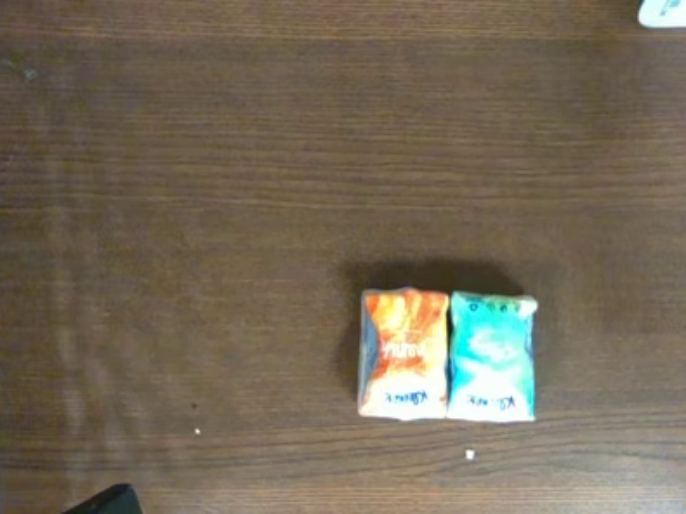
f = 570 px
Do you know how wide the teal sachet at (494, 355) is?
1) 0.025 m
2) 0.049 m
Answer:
2)
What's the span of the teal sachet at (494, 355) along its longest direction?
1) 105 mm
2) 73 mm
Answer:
2)
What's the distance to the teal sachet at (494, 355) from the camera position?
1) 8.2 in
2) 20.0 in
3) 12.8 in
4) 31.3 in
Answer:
3)
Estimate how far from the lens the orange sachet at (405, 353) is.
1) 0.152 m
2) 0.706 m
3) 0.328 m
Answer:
3)
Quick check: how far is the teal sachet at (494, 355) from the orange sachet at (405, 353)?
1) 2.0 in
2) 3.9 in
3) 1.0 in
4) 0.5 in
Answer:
1)
